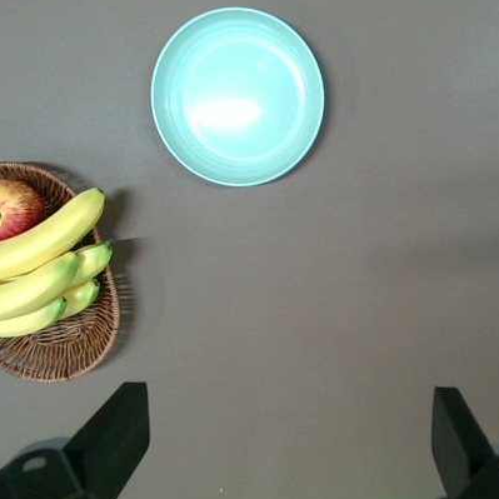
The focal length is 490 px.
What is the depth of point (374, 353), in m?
0.627
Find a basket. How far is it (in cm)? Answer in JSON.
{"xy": [69, 348], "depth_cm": 61.8}
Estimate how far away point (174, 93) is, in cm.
56.2
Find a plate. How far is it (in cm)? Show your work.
Pixel: (235, 83)
Edges: (237, 8), (237, 185)
Span in pixels = 185 - 8 = 177 px
Actual span ≈ 19.8 cm
Distance = focal length × actual span / span in pixels = 490 × 19.8 / 177 = 54.8 cm
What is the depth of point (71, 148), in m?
0.585
